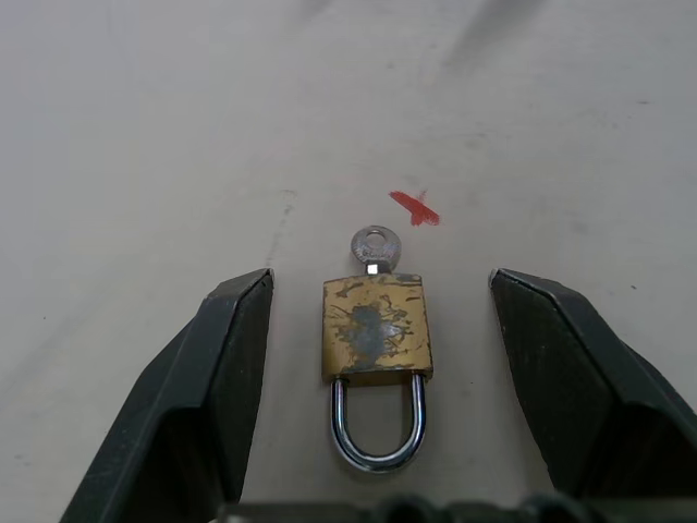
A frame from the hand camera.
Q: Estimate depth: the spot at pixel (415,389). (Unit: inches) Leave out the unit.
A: 3.4
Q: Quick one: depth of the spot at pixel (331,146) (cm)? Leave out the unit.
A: 12.2
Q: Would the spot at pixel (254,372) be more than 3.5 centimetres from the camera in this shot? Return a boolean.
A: True
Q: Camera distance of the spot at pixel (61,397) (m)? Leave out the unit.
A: 0.089
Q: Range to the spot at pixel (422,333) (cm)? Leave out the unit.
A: 8.6
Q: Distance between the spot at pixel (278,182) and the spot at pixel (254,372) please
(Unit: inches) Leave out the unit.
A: 2.1
